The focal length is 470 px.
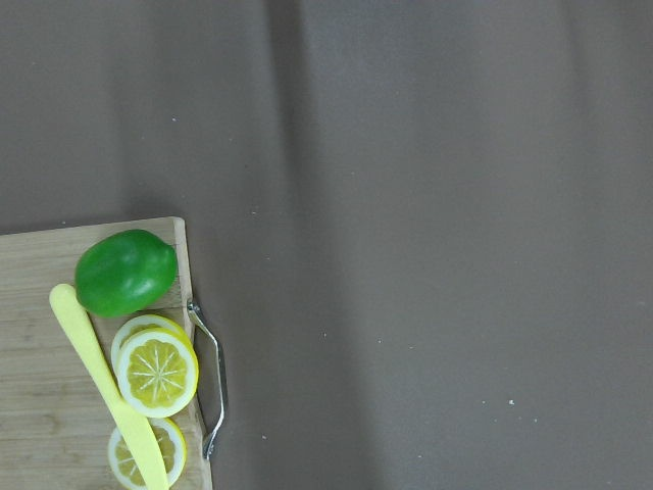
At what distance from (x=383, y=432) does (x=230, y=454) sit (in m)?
0.12

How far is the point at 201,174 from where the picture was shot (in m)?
0.35

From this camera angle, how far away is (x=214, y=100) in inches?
13.50

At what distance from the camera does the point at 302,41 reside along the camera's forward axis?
33.5 cm

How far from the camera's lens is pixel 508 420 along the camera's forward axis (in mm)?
326

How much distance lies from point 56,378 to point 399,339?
25.3 centimetres

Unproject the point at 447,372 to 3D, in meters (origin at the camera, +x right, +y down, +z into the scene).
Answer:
(0.085, 0.090, 0.330)

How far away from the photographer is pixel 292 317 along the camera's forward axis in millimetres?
341

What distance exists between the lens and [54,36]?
0.36m

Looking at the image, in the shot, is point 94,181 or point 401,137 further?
point 94,181

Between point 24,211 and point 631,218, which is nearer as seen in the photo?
point 631,218

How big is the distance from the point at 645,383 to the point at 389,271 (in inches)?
7.35

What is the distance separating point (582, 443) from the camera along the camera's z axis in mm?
321

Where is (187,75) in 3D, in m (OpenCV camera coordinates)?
(-0.102, -0.123, 0.345)

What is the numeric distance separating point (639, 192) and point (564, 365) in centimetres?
12.6

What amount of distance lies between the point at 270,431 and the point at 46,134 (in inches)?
11.07

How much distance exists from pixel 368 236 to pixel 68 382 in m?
0.24

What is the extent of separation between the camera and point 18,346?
0.35 meters

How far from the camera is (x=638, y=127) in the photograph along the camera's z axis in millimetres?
311

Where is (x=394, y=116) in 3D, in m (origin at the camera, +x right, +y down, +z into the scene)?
(0.047, -0.088, 0.329)

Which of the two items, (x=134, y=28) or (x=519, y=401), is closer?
(x=519, y=401)
